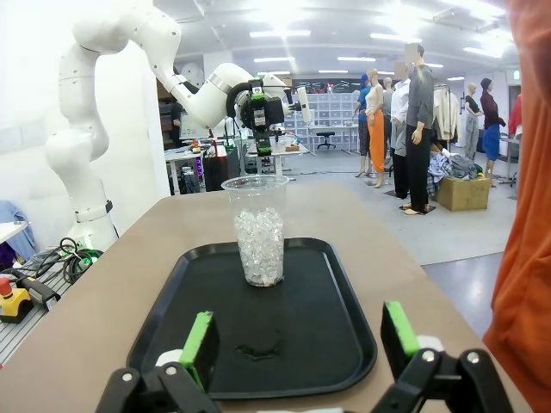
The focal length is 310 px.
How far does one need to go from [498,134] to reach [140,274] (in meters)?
4.689

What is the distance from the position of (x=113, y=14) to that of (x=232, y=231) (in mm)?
608

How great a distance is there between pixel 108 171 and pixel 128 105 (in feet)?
1.420

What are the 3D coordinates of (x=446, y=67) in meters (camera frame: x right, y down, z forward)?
(3.664, -3.095, 5.295)

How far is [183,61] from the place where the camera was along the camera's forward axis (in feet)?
16.922

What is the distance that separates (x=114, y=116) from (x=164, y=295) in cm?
165.7

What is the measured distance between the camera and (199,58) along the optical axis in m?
5.142

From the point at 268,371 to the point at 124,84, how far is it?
1.854 metres

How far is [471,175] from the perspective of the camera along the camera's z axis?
3.093m

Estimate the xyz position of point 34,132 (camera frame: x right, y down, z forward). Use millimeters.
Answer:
(-1634, -585, 1684)

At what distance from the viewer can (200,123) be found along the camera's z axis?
0.742m

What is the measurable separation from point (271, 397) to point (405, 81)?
3.724 m

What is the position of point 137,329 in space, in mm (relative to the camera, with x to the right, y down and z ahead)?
(-165, 141, 350)

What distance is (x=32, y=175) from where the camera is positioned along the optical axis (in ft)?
5.873

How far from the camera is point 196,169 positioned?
12.442ft

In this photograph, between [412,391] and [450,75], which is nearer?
[412,391]

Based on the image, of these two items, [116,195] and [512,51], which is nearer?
[116,195]

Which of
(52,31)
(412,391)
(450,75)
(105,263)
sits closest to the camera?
(412,391)

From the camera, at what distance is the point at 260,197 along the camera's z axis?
39.0 centimetres

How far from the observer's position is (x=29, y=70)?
1.517m

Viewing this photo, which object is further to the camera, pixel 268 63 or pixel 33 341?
pixel 268 63

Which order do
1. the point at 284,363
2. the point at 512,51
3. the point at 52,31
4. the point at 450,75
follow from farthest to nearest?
the point at 450,75
the point at 512,51
the point at 52,31
the point at 284,363

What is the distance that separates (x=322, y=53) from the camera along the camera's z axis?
513.2 cm
